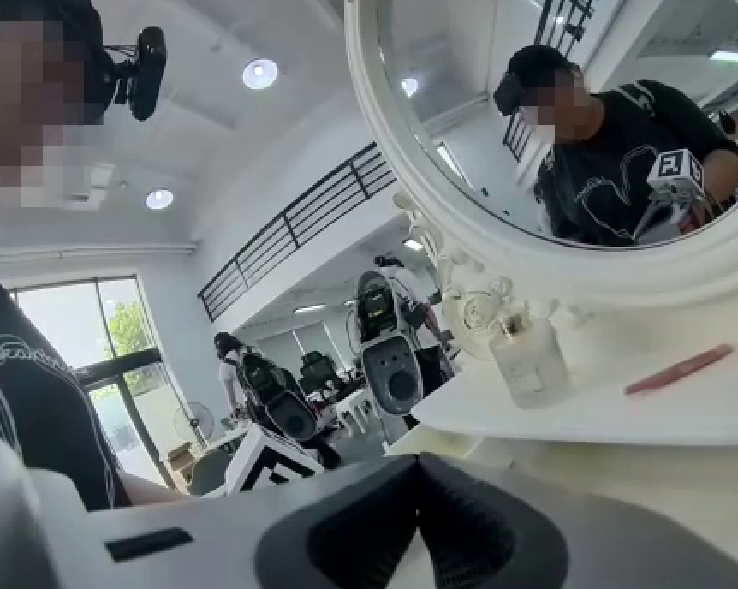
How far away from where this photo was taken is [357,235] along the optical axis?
4117 millimetres

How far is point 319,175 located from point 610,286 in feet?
15.41

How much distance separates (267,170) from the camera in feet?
15.29

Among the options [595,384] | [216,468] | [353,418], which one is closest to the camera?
[595,384]

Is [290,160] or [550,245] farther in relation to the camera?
[290,160]

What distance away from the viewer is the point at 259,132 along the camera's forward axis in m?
4.49

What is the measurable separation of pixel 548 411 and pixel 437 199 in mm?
287

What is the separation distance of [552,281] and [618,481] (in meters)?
0.21

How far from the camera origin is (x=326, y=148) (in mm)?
4220

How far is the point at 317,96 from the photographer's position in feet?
13.51

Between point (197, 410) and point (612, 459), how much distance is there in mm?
5859

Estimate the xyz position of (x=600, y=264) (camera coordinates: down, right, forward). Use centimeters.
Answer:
(-3.4, 20.9, 18.1)

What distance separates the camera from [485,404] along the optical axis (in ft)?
0.90

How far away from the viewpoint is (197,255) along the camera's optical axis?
18.472ft

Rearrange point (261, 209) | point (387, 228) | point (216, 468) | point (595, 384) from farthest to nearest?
point (261, 209)
point (387, 228)
point (216, 468)
point (595, 384)

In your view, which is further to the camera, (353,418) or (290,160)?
(290,160)

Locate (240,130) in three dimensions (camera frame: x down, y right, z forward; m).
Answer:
(-3.104, -2.508, 4.480)

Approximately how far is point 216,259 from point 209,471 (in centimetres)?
478.3

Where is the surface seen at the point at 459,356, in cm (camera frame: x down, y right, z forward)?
(10.9, 15.8, 42.4)

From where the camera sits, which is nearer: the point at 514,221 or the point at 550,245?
the point at 550,245

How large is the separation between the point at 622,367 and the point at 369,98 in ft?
1.63

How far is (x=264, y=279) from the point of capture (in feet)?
15.99

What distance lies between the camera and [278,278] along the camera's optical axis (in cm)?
474.9
